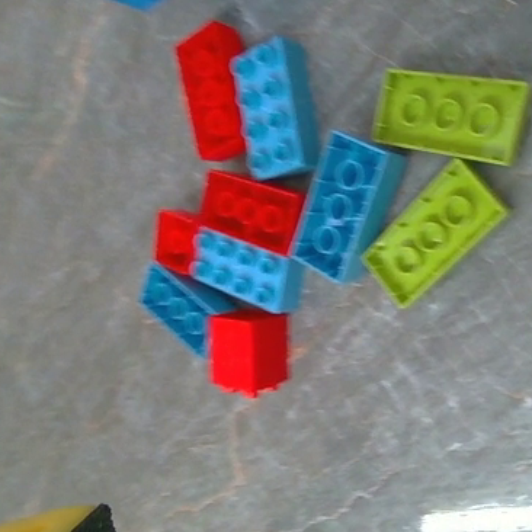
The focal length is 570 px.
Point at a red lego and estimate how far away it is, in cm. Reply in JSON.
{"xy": [205, 54], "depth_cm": 29.8}
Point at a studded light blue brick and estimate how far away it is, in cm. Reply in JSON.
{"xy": [271, 71], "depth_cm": 27.9}
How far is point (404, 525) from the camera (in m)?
0.293
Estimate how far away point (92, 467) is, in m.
0.458
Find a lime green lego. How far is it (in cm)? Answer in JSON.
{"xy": [458, 210], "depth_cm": 24.4}
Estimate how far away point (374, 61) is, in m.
0.267
